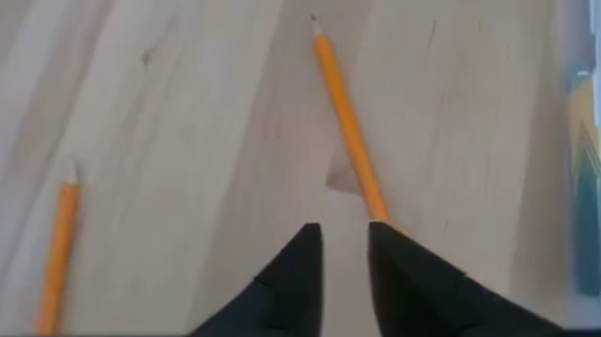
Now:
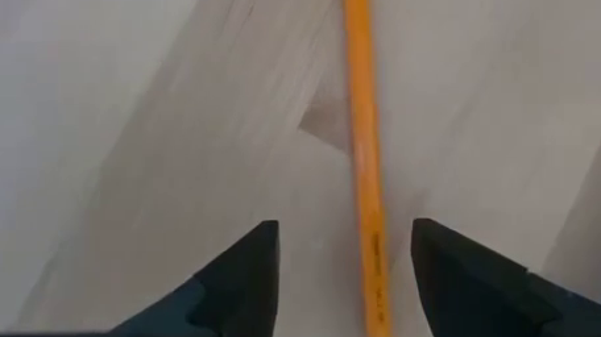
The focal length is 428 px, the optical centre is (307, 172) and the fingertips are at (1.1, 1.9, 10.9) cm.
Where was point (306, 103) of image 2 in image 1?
[327, 170]
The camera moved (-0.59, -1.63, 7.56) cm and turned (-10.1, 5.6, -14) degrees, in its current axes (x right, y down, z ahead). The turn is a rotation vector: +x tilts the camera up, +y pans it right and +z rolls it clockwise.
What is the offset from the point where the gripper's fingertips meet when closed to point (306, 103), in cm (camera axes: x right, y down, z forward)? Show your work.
Same point in image 1: (327, 170)
Lens distortion: small
With the camera's turn undone = (327, 170) rotated by (10.1, -5.6, 14) degrees = (295, 94)
Disparity in x = 295 - 306 = -11 px
Pixels from centre = 295 - 307 = -12 px
Depth = (focal length * move right - pixels from centre * move ahead) / disparity = (428 * (-0.59) - (-12) * 7.56) / (-11) = (-252.52 - (-90.72)) / (-11) = -161.8 / (-11) = 14.7 cm
Right of the camera = (x - centre x) * depth / focal length = (306 - 307) * 14.7 / 428 = 0.0 cm
Down from the camera = (y - centre y) * depth / focal length = (103 - 172) * 14.7 / 428 = -2.4 cm
Offset = (right, down, depth) - fingertips = (0.0, -2.4, 14.7) - (1.1, 1.9, 10.9) = (-1.1, -4.3, 3.8) cm
Between the fingers? no
